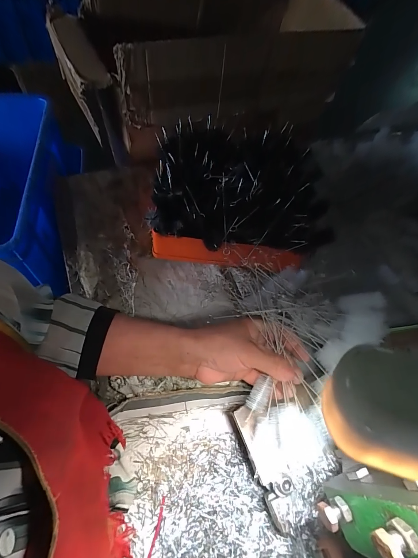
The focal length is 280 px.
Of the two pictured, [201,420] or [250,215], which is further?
[250,215]

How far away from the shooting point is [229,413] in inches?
14.59

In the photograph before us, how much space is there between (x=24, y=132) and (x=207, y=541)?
83.8 centimetres

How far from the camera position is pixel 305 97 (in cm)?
63.3

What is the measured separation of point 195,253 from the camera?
462mm

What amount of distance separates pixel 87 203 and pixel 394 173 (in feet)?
2.012

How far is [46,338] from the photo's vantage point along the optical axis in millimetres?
279

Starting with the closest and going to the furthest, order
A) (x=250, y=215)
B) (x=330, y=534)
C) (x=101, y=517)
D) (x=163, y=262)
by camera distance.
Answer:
1. (x=101, y=517)
2. (x=330, y=534)
3. (x=250, y=215)
4. (x=163, y=262)

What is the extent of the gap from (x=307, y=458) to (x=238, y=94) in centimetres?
58.9

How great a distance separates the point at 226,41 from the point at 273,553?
29.16 inches

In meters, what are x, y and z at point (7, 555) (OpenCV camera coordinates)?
(-0.118, 0.163, 0.155)

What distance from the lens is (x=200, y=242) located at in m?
0.439

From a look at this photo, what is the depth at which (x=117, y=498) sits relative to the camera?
25.6cm

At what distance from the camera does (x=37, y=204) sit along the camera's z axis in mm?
501

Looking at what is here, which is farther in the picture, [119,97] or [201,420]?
[119,97]

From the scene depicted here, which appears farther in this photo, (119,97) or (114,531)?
(119,97)

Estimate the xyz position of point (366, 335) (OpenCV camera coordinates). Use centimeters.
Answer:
(17.7, 6.5, 32.2)

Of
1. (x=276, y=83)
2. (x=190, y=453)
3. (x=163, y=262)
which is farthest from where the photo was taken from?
(x=276, y=83)

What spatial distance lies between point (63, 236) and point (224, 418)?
16.04 inches

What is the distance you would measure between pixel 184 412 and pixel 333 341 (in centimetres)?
20.6

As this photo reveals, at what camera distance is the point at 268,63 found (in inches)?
21.93

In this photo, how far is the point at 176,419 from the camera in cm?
36.0

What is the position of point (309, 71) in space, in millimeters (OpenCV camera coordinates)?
(202, -417, 609)
